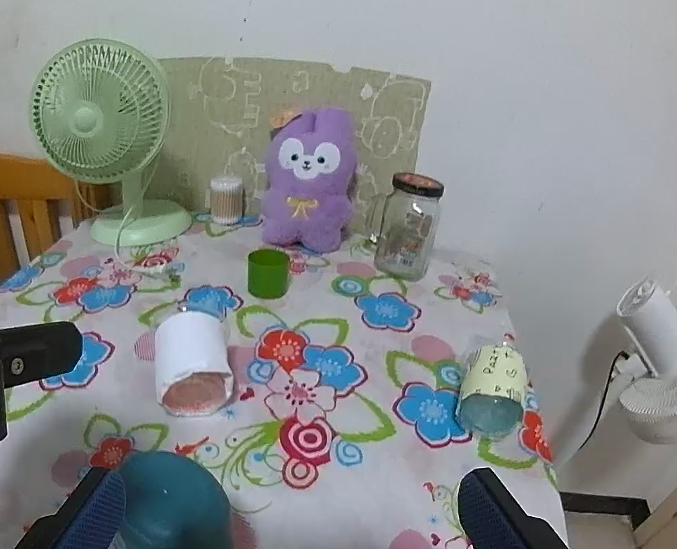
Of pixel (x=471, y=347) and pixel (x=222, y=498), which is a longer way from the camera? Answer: It's pixel (x=471, y=347).
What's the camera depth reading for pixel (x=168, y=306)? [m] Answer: 0.481 m or so.
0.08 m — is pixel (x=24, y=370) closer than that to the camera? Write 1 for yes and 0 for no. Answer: 0
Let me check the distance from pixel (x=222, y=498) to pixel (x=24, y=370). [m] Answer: My estimate is 0.115 m.
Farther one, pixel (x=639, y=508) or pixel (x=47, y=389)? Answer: I think pixel (x=639, y=508).
